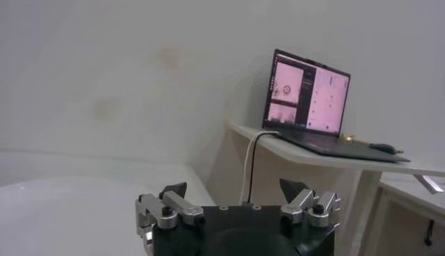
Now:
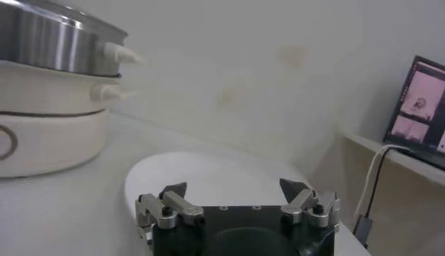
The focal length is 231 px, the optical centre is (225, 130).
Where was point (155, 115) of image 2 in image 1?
[10, 140]
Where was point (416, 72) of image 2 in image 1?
[278, 63]
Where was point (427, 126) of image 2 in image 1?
[295, 109]
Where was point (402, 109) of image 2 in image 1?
[273, 97]
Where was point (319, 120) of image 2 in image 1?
[206, 117]
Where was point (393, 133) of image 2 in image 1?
[269, 119]
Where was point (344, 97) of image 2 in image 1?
[225, 92]
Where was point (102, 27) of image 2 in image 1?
out of view
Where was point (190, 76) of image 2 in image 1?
[49, 89]
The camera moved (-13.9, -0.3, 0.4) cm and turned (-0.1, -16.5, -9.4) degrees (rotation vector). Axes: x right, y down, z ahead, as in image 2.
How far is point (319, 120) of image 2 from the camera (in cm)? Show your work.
In image 1: (206, 117)
Lens distortion: small
Without the rotation = (206, 117) rotated by (0.1, 16.5, 9.4) degrees = (275, 119)
Shift in x = 275 − 319 = -44 px
Pixels from centre = 275 − 225 = 50 px
Depth = (focal length × move right − pixels from centre × move ahead) / shift = (231 × (-13.9) − 50 × 0.4) / (-44) = (-3210.9 − 20) / (-44) = -3230.9 / (-44) = 73.4 cm
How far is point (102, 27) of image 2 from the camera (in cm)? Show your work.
In image 1: out of view, so can't triangulate
Depth by eye ≈ 31.2 cm
